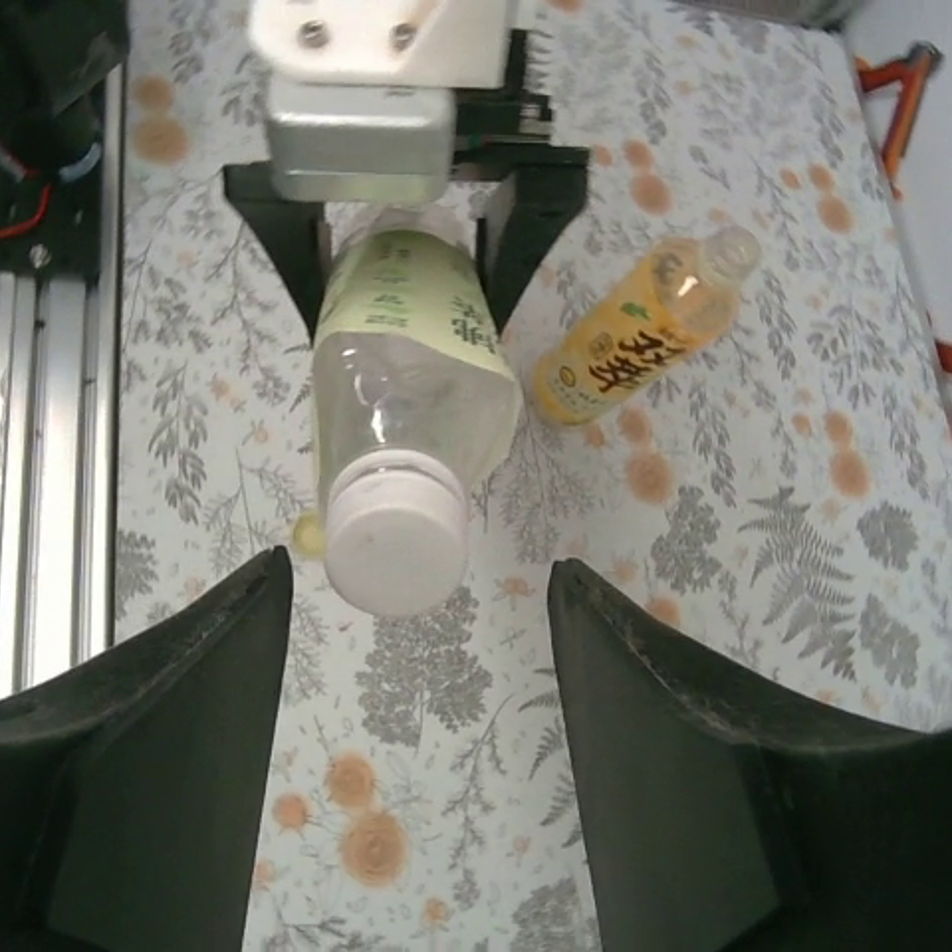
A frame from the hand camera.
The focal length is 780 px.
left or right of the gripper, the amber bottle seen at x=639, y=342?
right
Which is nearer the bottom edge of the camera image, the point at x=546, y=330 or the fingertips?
the fingertips
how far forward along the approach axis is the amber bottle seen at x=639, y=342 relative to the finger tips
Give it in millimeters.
271 mm
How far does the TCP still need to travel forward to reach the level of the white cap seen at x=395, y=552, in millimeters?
8 mm
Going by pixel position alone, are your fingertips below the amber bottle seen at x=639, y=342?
yes
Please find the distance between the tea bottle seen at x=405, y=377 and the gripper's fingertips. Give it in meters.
0.054 m
